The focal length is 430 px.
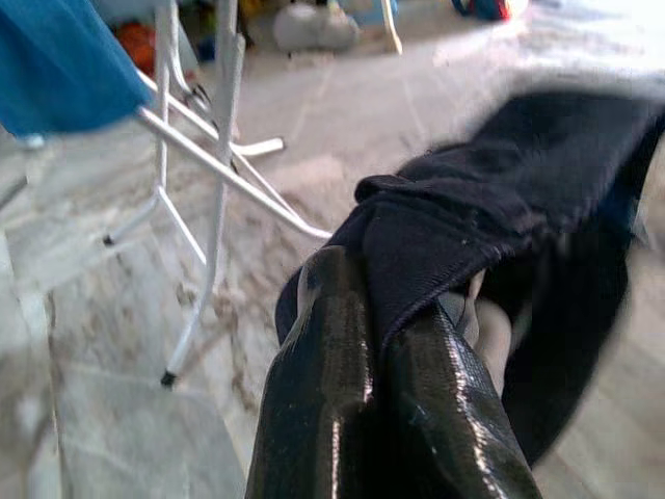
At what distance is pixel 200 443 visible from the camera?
812 millimetres

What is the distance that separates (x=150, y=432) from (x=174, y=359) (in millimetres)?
146

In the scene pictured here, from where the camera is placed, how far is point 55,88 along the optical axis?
1.011 ft

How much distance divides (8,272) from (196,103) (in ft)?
2.615

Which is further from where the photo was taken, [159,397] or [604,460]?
[159,397]

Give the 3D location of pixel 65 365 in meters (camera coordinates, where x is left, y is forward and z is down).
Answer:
(0.614, 0.949, 0.268)

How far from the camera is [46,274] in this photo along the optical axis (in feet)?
3.711

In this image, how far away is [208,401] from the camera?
0.859 m

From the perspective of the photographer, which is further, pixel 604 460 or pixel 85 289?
pixel 85 289

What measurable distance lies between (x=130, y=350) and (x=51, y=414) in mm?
190

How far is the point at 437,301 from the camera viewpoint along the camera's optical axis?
0.068 meters

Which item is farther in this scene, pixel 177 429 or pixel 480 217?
pixel 177 429

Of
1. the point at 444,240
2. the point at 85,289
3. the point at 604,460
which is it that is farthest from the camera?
the point at 85,289

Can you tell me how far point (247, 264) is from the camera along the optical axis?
3.508 feet

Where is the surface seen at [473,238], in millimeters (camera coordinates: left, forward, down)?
(-25, 76, -2)

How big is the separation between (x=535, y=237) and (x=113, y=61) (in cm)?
33.8

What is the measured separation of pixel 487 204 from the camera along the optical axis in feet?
0.275

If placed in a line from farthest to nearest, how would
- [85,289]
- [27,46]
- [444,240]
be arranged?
[85,289]
[27,46]
[444,240]

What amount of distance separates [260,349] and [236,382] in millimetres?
82

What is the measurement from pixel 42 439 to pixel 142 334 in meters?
0.271

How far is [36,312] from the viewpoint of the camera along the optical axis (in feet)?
3.462

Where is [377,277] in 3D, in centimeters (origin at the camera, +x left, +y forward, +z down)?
(-0.7, 7.4, 0.5)

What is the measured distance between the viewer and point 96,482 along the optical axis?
791mm
